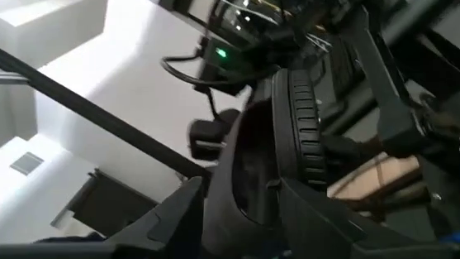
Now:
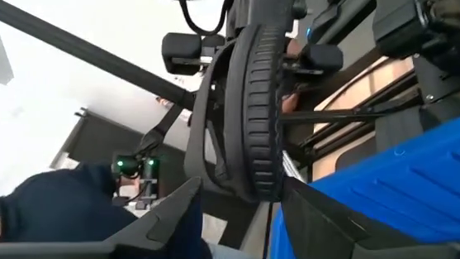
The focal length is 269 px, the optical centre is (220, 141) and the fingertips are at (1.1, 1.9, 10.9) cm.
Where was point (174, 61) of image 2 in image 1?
[198, 143]
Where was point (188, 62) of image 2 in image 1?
[210, 146]
